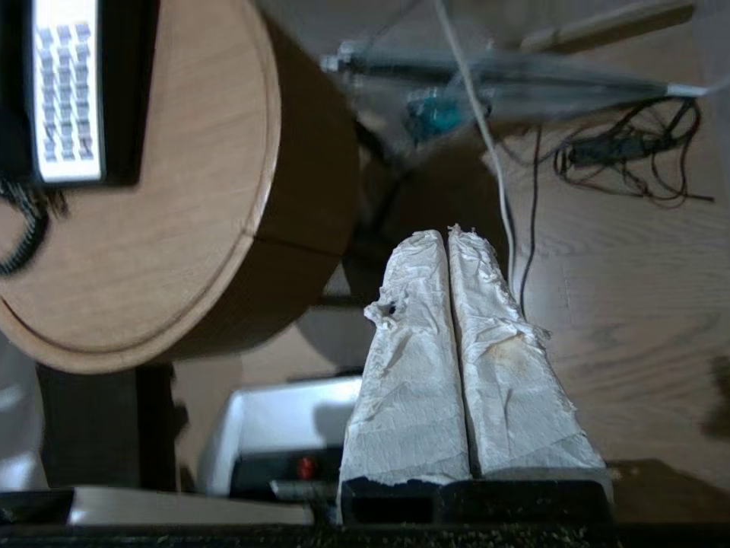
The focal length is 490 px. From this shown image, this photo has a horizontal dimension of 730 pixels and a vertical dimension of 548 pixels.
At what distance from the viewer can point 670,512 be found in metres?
0.74

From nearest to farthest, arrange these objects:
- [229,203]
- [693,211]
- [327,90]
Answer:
[229,203]
[327,90]
[693,211]

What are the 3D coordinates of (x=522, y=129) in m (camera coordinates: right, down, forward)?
(0.282, -0.259, 0.859)

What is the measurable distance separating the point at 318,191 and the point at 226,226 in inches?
3.76

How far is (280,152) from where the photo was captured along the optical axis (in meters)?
0.39

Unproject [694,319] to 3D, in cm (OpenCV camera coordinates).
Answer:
(53.2, 7.3, 74.5)

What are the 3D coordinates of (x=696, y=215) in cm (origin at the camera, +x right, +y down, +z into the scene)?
(53.9, -9.5, 75.0)

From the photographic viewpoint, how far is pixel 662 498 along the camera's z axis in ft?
2.46

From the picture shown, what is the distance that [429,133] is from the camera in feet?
2.67

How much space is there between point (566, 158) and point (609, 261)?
0.638ft

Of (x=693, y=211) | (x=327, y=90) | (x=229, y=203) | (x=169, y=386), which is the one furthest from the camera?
(x=169, y=386)

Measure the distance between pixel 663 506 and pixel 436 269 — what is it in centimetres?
88.9

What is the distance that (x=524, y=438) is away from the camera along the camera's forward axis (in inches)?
2.68

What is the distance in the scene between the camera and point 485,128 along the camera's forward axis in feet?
2.70

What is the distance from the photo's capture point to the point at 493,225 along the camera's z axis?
0.89 m

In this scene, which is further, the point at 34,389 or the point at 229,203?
the point at 34,389

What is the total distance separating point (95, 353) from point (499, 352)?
460 mm

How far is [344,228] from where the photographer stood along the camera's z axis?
0.52 meters

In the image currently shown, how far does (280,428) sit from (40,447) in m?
0.43

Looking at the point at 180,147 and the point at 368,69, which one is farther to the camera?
the point at 368,69

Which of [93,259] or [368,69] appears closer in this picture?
[93,259]

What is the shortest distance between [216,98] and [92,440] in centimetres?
80.2

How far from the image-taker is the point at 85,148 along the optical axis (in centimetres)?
42.4
